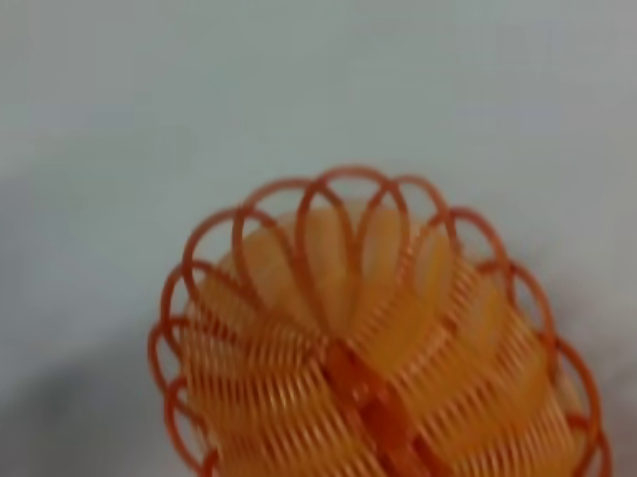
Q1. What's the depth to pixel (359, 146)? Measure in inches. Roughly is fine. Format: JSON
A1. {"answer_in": 18}

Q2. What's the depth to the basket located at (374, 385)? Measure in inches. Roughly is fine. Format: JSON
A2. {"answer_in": 14}

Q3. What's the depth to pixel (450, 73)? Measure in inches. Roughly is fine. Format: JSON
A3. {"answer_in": 19}

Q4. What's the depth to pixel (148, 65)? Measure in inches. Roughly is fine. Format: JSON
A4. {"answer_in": 22}

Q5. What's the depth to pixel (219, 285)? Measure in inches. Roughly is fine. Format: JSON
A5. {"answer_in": 15}

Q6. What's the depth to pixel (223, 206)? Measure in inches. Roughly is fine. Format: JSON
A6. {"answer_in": 18}

